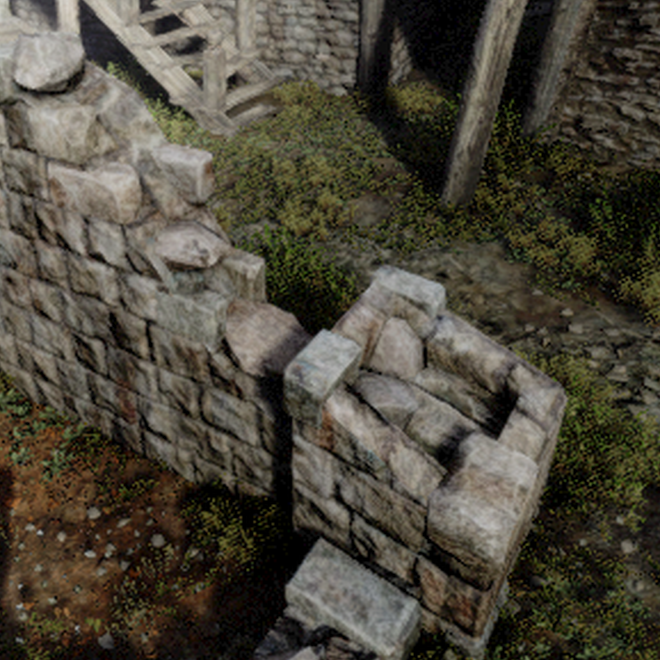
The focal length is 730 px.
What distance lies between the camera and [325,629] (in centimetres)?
474

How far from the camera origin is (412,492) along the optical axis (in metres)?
4.63

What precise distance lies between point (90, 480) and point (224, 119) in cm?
760

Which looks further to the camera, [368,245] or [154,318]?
[368,245]

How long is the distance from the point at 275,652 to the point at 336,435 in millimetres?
1274

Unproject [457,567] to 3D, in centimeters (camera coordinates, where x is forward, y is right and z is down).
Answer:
(476, 67, 133)

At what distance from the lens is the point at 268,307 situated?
18.8ft

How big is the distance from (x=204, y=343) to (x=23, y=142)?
2.13 meters

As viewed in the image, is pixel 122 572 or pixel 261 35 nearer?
pixel 122 572

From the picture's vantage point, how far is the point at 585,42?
10452 millimetres

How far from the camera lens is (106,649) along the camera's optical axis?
202 inches

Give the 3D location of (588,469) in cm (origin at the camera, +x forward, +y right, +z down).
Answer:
(622, 182, 97)

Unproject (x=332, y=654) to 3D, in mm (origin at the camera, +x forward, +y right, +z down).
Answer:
(4616, -49, 1819)

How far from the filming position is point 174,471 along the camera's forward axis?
659cm

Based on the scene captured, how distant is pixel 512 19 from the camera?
8.70m

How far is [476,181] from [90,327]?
5684mm

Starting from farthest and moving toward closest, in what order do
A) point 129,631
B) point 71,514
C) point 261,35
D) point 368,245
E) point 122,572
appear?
1. point 261,35
2. point 368,245
3. point 71,514
4. point 122,572
5. point 129,631

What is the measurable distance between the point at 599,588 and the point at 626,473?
1162mm

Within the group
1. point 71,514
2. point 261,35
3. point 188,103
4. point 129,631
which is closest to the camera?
point 129,631

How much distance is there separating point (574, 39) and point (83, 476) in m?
8.46

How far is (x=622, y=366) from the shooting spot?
750 cm

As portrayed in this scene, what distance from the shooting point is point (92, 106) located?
5185 mm

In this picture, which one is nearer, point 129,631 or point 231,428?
point 129,631
